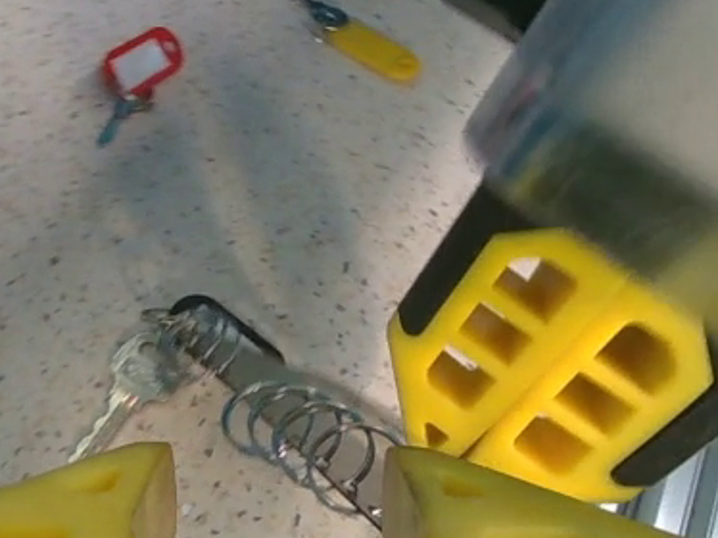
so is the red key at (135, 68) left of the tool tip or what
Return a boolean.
true
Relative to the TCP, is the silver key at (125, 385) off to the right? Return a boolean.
false
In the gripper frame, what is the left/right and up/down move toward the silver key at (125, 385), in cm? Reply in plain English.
The in-plane displacement from the gripper axis to the silver key at (125, 385) amounts to 5.3 cm to the left and 9.6 cm down.
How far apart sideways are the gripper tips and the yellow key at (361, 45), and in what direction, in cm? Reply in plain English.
Laterally, the yellow key at (361, 45) lies away from the gripper tips by 3.8 cm to the right.
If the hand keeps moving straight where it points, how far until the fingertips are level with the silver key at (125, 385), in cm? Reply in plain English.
The forward offset of the silver key at (125, 385) from the gripper's fingertips along the approach axis is 13.2 cm.
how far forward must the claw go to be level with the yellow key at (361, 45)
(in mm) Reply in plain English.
Ignoring sideways offset, the yellow key at (361, 45) is ahead of the fingertips along the gripper's axis by 290 mm.
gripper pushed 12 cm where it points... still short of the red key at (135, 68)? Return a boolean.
true
